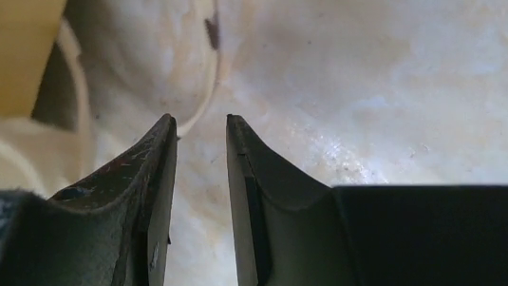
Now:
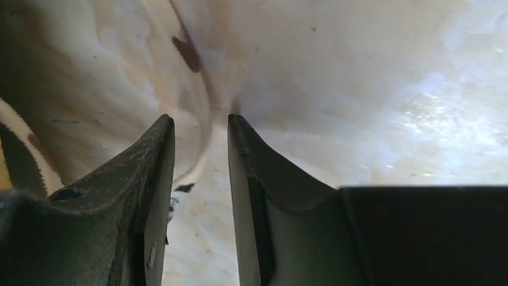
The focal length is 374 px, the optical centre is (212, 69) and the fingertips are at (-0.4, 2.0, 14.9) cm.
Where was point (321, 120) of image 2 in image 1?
[293, 111]
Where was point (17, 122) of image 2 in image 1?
[72, 44]
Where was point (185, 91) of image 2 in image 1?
[198, 63]
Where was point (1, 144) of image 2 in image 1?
[48, 56]
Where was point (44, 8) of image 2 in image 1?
out of view
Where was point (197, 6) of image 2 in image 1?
[232, 1]
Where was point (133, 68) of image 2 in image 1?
[162, 34]
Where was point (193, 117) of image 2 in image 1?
[197, 86]
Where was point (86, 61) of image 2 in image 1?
[124, 17]
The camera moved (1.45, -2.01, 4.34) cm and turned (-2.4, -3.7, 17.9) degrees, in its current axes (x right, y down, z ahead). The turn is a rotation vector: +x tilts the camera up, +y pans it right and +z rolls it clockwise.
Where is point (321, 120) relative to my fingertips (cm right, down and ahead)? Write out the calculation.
In image 1: (293, 111)
Lens distortion: small
With the camera's turn undone = (293, 111) rotated by (2.4, 3.7, -17.9) degrees = (325, 65)
Shift in y = 65 − 120 = -55 px
Pixels from centre = 65 − 69 = -4 px
Depth = (focal length × move down − pixels from centre × move ahead) / shift = (374 × (-2.01) − (-4) × 4.34) / (-55) = (-751.74 − (-17.36)) / (-55) = -734.38 / (-55) = 13.4 cm
Right of the camera = (x − centre x) × depth / focal length = (321 − 212) × 13.4 / 374 = 3.9 cm
Down from the camera = (y − centre y) × depth / focal length = (120 − 69) × 13.4 / 374 = 1.8 cm
Offset = (right, down, depth) − fingertips = (3.9, 1.8, 13.4) − (-0.4, 2.0, 14.9) = (4.3, -0.2, -1.5) cm
Would the fingertips close on that exact spot? maybe
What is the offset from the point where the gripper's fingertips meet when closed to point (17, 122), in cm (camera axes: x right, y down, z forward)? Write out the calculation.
In image 1: (72, 44)
Lens distortion: small
With the camera's turn undone = (72, 44) rotated by (2.4, 3.7, -17.9) degrees = (95, 69)
Shift in x = 95 − 17 = 78 px
Pixels from centre = 95 − 212 = -117 px
Depth = (focal length × move right − pixels from centre × move ahead) / shift = (374 × 1.45 − (-117) × 4.34) / 78 = (542.3 − (-507.78)) / 78 = 1050.08 / 78 = 13.5 cm
Right of the camera = (x − centre x) × depth / focal length = (17 − 212) × 13.5 / 374 = -7.0 cm
Down from the camera = (y − centre y) × depth / focal length = (122 − 69) × 13.5 / 374 = 1.9 cm
Offset = (right, down, depth) − fingertips = (-7.0, 1.9, 13.5) − (-0.4, 2.0, 14.9) = (-6.6, -0.1, -1.4) cm
Would the fingertips close on that exact spot? no
